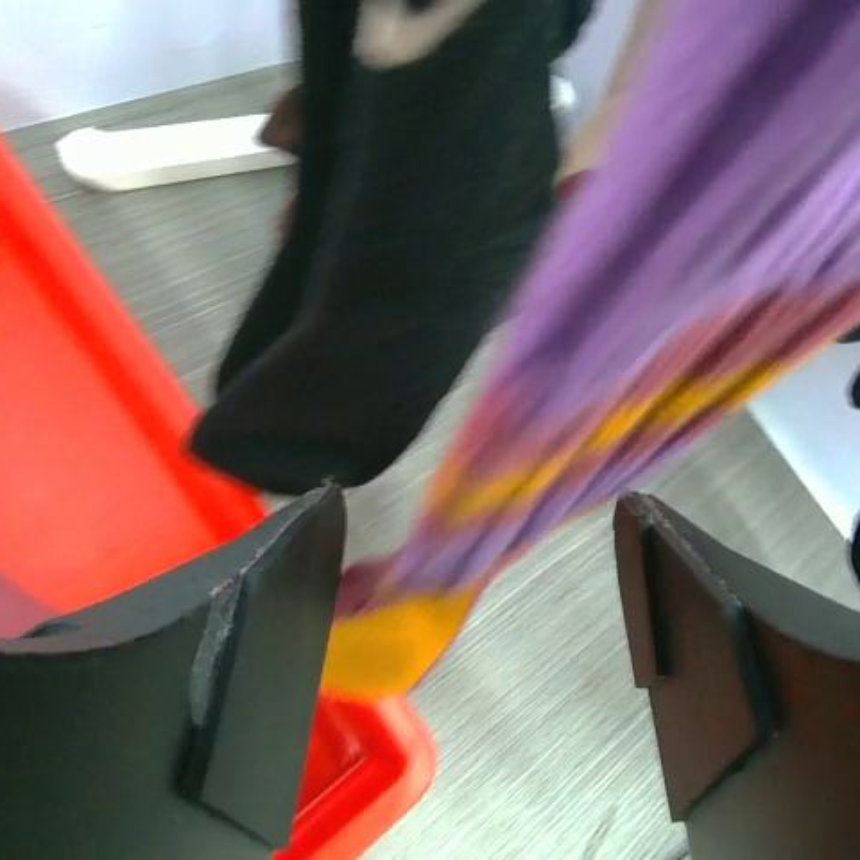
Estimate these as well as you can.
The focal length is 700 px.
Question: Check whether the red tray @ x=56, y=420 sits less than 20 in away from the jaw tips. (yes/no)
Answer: Yes

